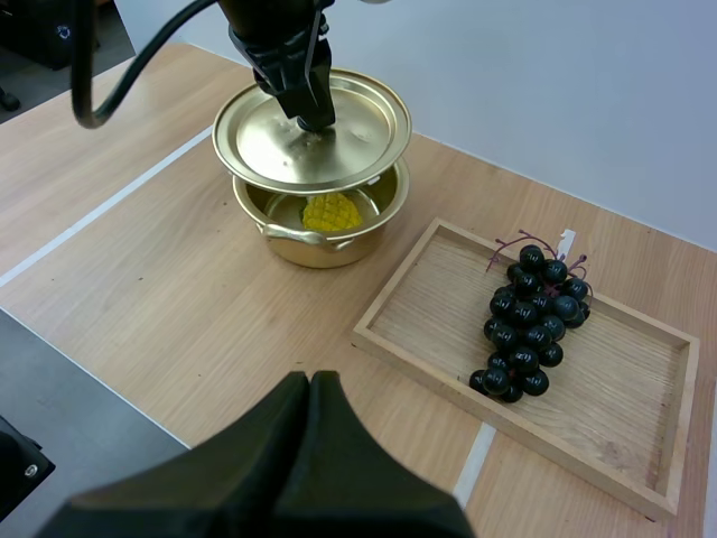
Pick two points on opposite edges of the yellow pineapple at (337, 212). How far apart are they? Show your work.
True span ≈ 5.5 cm
Edge pixels: (303, 212), (361, 212)
Span in the image = 361 − 303 = 58 px
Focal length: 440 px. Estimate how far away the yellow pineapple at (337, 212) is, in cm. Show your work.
Distance from the camera = focal length × true span ÷ span in the image = 440 × 5.5 ÷ 58 = 41.7 cm
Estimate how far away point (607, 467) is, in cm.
30.8
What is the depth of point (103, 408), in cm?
103.2
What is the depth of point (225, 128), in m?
0.362
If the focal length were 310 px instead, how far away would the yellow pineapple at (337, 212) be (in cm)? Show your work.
Distance from the camera = focal length × true span ÷ span in the image = 310 × 5.5 ÷ 58 = 29.4 cm
